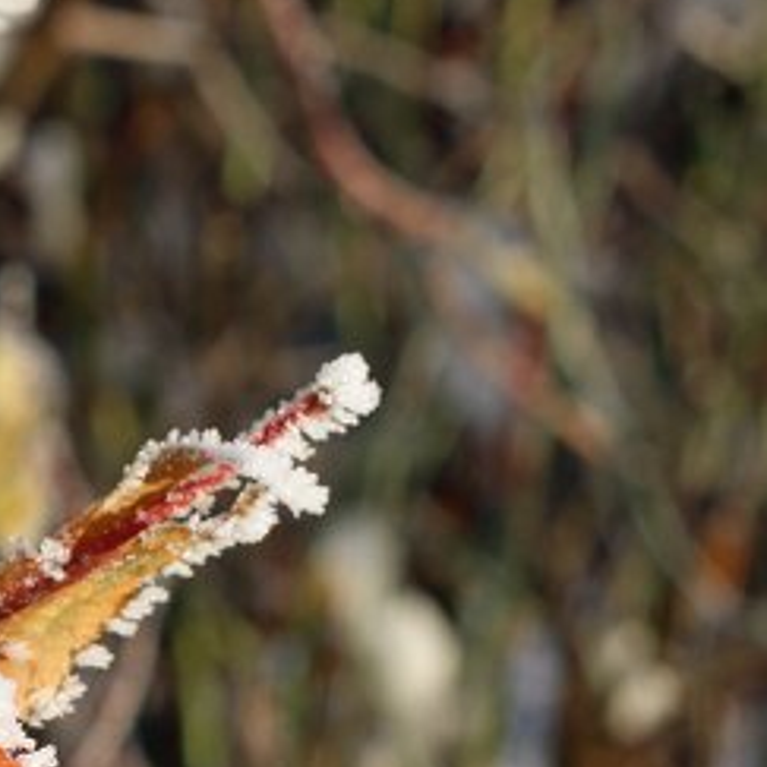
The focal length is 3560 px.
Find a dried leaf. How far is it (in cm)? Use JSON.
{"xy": [102, 566], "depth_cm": 20.7}
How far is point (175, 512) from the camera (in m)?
0.207
